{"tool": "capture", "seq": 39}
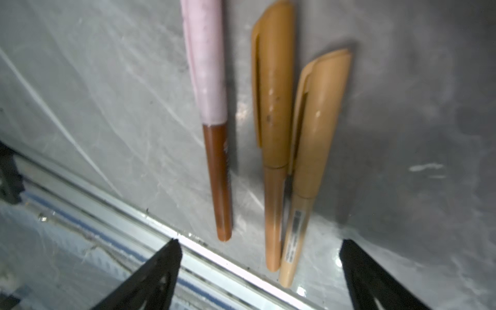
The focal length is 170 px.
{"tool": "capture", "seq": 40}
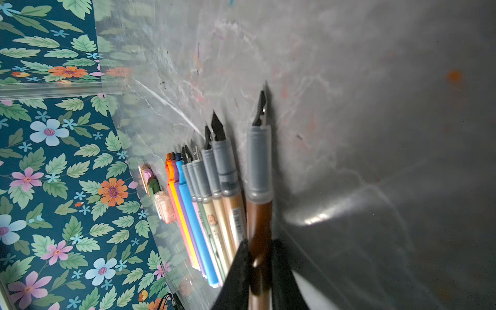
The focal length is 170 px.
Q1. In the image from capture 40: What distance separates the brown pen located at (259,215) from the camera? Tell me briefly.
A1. Approximately 79 millimetres.

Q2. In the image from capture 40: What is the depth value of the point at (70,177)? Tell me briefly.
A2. Estimated at 633 millimetres.

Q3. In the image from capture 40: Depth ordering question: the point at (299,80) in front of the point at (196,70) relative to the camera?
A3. yes

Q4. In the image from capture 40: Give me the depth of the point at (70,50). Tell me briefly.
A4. Maybe 469 millimetres.

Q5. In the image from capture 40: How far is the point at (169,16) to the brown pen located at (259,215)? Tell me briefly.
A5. Around 135 millimetres.

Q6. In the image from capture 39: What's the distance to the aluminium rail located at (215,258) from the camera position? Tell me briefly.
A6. It's 143 millimetres away.

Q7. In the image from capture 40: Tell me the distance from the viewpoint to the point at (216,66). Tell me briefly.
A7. Somewhere near 94 millimetres.

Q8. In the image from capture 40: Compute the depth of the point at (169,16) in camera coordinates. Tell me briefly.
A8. Somewhere near 119 millimetres.

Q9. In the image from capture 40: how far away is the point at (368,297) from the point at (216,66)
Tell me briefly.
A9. That's roughly 117 millimetres.

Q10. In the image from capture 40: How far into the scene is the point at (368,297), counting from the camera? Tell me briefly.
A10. Looks like 64 millimetres.

